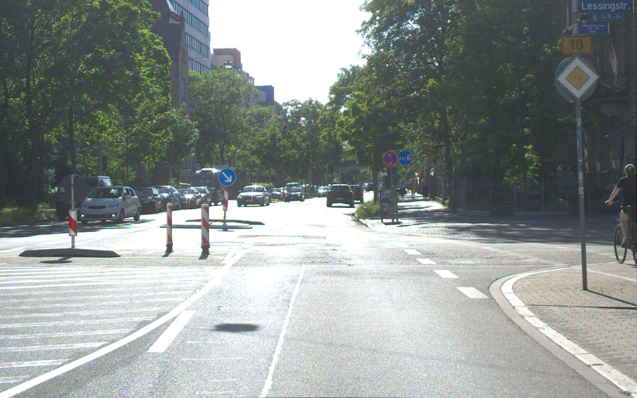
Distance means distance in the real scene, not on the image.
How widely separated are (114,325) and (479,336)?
3684 mm

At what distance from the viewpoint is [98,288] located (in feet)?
50.6

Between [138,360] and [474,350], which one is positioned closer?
[138,360]

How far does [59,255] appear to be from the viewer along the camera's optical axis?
72.2 ft

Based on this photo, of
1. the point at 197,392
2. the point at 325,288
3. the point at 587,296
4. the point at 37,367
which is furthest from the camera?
the point at 325,288

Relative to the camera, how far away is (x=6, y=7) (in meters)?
43.0

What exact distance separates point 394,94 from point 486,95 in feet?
53.5

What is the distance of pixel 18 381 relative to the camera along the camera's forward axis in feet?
27.6

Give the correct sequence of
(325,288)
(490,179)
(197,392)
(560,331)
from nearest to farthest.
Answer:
1. (197,392)
2. (560,331)
3. (325,288)
4. (490,179)

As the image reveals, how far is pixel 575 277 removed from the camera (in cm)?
1716

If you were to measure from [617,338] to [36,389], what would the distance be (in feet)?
18.5

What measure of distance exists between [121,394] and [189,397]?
1.56ft

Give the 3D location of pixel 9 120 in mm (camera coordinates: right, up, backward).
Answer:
(-16536, 3965, -61214)

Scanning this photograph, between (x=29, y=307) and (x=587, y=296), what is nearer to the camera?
(x=29, y=307)

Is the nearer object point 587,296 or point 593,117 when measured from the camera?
point 587,296

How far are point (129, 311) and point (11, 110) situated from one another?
57686 millimetres

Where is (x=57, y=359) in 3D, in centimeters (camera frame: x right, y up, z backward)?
(-215, -136, -945)

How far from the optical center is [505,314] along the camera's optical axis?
12967 mm

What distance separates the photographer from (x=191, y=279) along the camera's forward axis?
55.5 feet

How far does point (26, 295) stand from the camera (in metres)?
14.6

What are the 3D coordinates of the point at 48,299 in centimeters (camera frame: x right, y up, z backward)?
(-333, -129, -1413)

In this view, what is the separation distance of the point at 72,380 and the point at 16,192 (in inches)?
2171

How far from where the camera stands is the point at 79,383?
27.4 ft
